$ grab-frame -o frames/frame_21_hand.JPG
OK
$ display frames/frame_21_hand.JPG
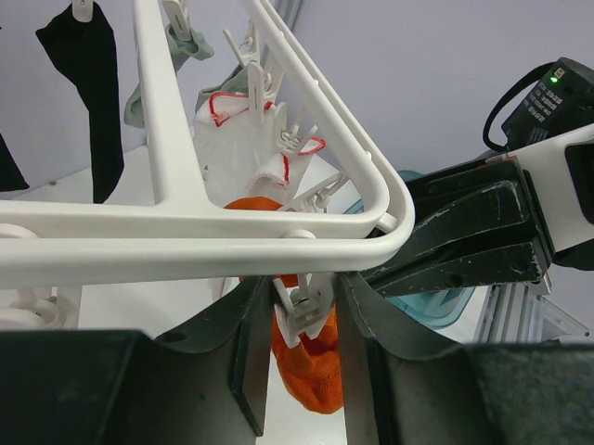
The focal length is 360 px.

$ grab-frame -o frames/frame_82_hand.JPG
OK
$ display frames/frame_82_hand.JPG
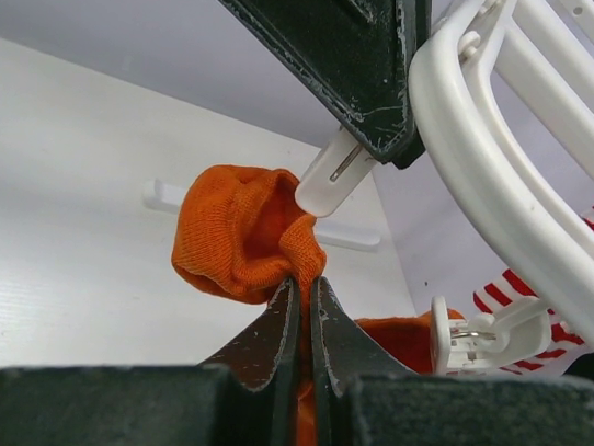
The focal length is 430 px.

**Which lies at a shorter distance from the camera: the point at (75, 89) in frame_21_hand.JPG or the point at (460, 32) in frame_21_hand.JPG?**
the point at (75, 89) in frame_21_hand.JPG

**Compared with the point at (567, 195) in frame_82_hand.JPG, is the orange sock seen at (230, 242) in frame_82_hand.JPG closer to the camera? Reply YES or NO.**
YES

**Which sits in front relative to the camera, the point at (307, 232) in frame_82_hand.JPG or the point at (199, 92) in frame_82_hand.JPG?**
the point at (307, 232) in frame_82_hand.JPG

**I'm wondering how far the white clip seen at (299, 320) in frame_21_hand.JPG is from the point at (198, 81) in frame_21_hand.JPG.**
69.9 cm

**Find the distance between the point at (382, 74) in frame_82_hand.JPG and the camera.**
11.8 cm

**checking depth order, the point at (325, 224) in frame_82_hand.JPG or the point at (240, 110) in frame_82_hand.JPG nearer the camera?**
the point at (325, 224) in frame_82_hand.JPG

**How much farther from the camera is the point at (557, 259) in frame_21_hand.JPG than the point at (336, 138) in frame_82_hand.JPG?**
13.5 cm

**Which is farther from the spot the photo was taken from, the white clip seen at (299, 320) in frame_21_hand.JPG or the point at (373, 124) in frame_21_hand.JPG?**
the point at (373, 124) in frame_21_hand.JPG

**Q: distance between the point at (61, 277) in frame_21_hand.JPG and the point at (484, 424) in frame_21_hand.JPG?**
8.2 cm

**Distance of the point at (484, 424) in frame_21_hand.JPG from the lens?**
3.0 cm

